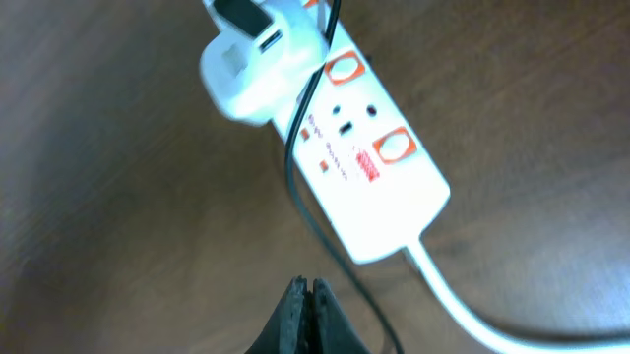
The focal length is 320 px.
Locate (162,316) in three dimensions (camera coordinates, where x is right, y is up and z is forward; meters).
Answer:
(-0.116, -0.109, 0.246)

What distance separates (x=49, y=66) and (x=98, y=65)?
6.1cm

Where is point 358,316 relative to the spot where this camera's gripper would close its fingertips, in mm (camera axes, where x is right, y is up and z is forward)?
(30, -54, 107)

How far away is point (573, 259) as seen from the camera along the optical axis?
16.8 centimetres

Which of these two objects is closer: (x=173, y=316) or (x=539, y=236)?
(x=539, y=236)

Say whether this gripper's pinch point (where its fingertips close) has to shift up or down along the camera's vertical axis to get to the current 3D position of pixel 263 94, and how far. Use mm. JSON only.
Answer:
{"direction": "up", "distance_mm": 78}

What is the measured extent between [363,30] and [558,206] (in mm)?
152

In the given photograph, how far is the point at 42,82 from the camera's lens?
0.295 meters

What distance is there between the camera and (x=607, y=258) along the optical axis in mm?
164

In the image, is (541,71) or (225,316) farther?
(225,316)

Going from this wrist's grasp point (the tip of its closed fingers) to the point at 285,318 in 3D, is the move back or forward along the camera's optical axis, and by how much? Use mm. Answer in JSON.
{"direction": "back", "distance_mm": 27}

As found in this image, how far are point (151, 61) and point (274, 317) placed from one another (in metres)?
0.256

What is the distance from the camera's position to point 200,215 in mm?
238

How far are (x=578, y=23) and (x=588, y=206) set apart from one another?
0.099 metres

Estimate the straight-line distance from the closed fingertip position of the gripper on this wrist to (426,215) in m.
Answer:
0.096

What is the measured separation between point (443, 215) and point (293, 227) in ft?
0.311

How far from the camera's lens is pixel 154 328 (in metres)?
0.249

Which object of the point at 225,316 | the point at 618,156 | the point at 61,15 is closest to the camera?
the point at 618,156

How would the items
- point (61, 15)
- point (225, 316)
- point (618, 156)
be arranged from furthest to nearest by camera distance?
point (61, 15), point (225, 316), point (618, 156)

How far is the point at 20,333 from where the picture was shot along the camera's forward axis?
294mm

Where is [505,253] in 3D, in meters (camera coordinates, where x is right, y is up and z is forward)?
(0.108, -0.043, 0.177)

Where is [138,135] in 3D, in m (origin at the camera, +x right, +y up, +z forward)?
(-0.142, 0.033, 0.259)

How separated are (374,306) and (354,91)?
13.1cm

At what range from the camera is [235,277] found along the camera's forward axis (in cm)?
22.8

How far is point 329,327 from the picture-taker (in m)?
0.063

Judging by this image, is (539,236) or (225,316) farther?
(225,316)

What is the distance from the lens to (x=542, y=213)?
0.566 ft
